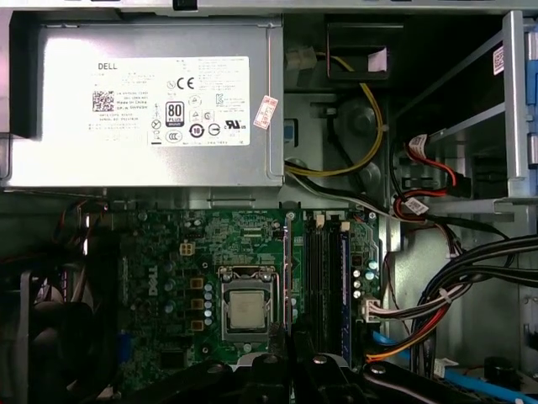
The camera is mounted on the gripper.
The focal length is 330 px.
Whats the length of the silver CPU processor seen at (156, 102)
4.6 inches end to end.
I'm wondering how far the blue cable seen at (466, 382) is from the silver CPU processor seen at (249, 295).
7.3 inches
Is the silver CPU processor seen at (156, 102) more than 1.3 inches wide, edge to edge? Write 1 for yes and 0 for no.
1
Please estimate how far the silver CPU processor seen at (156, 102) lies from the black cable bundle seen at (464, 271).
Estimated: 9.1 inches.
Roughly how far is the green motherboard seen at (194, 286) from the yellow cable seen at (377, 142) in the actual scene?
About 7.6 inches, straight-line.
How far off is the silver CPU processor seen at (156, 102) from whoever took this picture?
I'd say 6.1 inches.
